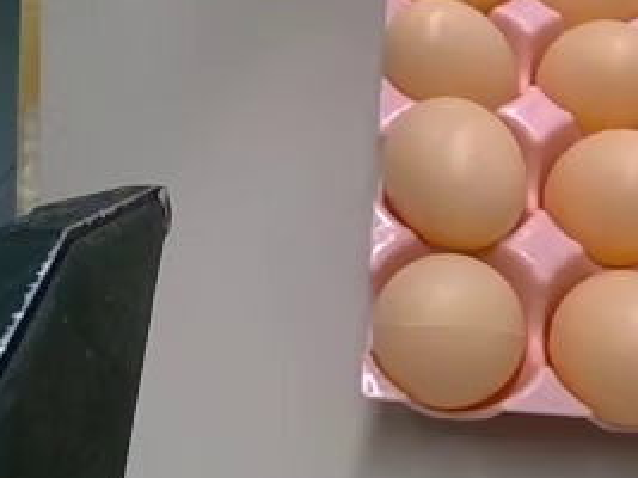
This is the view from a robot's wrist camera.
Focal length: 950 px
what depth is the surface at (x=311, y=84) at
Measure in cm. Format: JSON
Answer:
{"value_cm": 32.6}
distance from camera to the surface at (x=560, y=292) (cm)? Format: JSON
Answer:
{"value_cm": 24.9}
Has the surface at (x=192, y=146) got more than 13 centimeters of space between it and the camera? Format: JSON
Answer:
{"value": true}
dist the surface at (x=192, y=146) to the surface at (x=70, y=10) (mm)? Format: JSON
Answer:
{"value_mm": 80}
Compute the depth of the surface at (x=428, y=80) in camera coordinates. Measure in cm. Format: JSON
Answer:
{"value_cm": 27.7}
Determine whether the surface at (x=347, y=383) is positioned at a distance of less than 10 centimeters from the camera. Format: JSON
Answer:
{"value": false}
